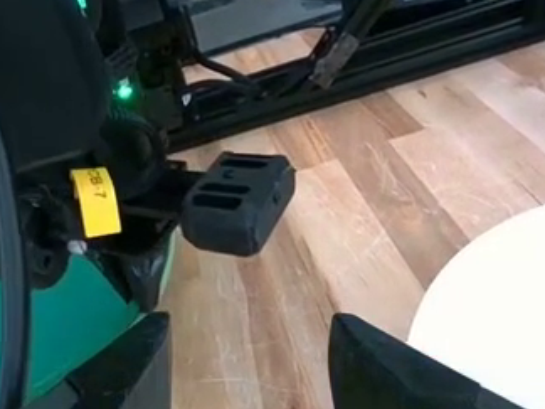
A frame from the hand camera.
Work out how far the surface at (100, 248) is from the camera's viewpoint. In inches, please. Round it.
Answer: The camera is 10 in from the surface at (100, 248).
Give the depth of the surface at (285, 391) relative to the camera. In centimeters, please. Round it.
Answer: Roughly 30 cm from the viewpoint.
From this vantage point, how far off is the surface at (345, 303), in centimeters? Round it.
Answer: It's roughly 35 cm from the lens.
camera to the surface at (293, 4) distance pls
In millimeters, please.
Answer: Approximately 2466 mm.
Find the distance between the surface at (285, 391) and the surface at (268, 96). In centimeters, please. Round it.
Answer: Around 30 cm.
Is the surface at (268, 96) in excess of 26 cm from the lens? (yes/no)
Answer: yes
